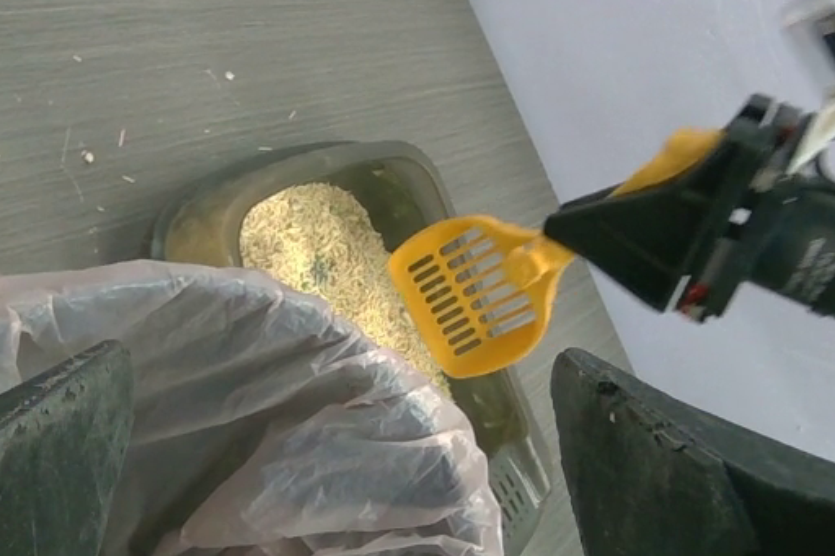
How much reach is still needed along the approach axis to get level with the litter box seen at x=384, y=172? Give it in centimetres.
About 33.5 cm.
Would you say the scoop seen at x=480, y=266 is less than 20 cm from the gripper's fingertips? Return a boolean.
False
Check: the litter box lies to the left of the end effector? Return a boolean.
False
